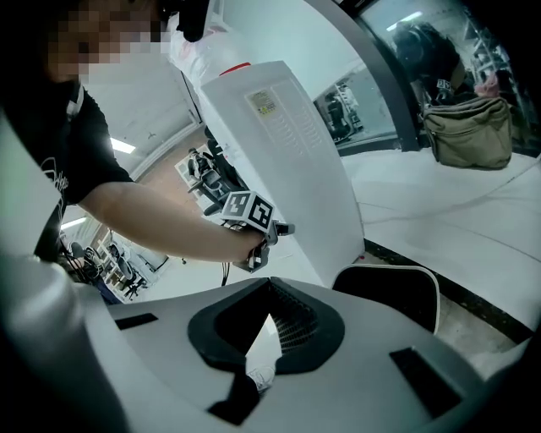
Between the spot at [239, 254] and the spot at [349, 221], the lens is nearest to the spot at [239, 254].
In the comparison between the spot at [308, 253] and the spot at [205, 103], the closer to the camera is the spot at [205, 103].
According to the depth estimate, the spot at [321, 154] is 34.9 centimetres from the camera.
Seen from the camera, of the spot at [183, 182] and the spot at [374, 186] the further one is the spot at [183, 182].
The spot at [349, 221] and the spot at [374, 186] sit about 16.1 centimetres from each other.
